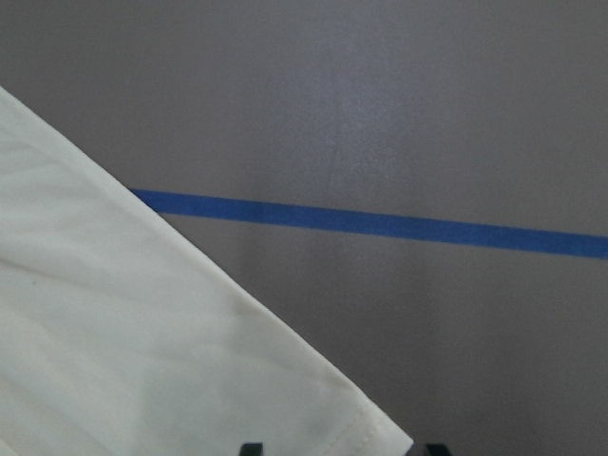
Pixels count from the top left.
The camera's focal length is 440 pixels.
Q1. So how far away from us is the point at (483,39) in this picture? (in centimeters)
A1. The point at (483,39) lies at roughly 22.7 cm from the camera.

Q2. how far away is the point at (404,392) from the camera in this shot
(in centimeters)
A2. From the viewpoint of this photo, the point at (404,392) is 16.8 cm away.

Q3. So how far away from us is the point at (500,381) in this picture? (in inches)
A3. In camera coordinates, the point at (500,381) has a depth of 6.7 in.

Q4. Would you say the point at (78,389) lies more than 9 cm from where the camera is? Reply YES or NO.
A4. YES.

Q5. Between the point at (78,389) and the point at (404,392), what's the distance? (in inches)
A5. In the real scene, the point at (78,389) and the point at (404,392) are separated by 4.9 in, point to point.

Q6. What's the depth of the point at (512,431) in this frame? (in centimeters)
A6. The point at (512,431) appears at a camera distance of 16.3 cm.

